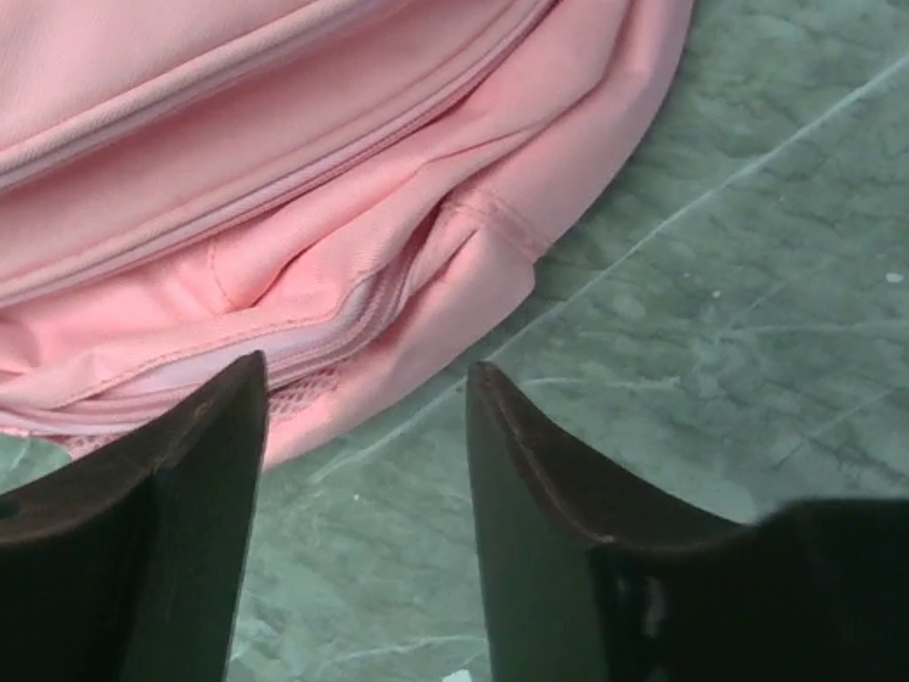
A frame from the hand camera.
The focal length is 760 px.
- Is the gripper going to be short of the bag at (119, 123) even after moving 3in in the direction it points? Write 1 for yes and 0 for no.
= 0
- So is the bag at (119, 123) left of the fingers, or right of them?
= left
